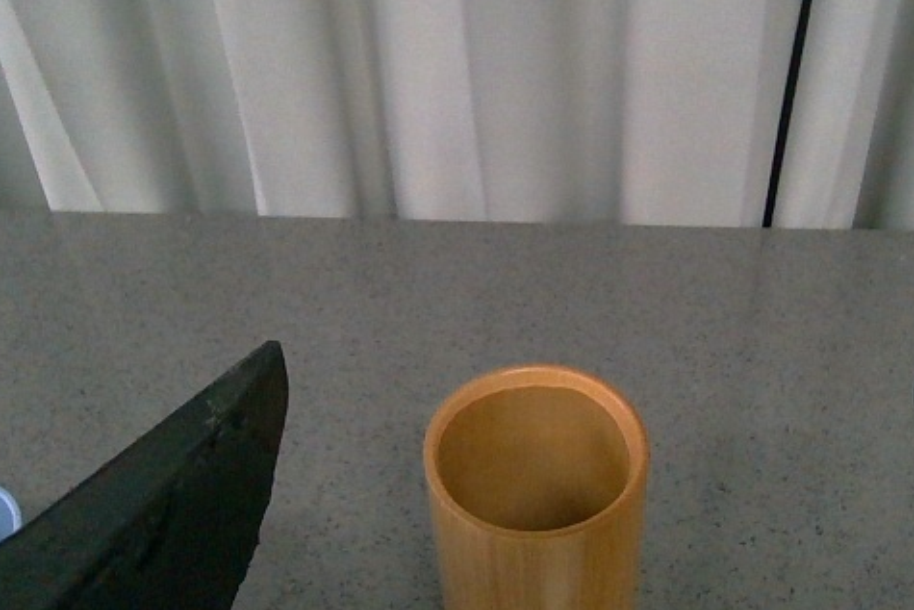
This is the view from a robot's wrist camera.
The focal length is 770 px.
What side-to-side motion aligns the claw with the holder at [537, 501]? 0.1 in to the left
I need the approach-axis distance from the fingertips to the holder at [537, 501]. 5.9 in
